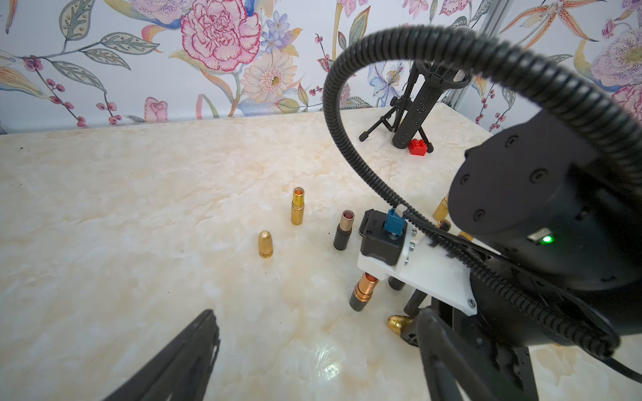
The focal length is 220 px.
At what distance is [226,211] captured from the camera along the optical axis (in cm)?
34.6

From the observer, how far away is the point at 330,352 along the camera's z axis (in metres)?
0.23

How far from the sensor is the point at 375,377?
22.5 cm

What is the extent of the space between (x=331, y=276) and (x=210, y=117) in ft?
1.59

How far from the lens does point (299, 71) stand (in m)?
0.57

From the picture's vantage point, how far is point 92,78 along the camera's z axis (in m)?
0.43

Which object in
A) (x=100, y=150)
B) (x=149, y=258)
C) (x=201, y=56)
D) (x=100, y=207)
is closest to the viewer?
(x=149, y=258)

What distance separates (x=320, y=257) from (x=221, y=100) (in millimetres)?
450

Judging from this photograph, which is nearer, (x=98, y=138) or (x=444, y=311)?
(x=444, y=311)

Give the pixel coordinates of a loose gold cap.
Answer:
[265, 244]

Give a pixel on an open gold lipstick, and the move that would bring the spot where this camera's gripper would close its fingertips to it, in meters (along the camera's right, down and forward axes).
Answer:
(298,207), offset (-0.029, -0.035, 0.225)

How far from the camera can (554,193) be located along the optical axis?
0.251 feet

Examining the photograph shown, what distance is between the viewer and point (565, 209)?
76 mm

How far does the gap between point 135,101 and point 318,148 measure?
405 millimetres

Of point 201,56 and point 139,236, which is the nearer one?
point 139,236

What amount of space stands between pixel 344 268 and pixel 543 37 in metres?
0.78

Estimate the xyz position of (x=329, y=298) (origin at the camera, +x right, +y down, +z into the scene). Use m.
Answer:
(0.014, 0.118, 0.274)

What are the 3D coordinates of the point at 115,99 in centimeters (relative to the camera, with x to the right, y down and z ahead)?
(-42.3, -18.8, 47.0)

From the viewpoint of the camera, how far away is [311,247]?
12.60 inches
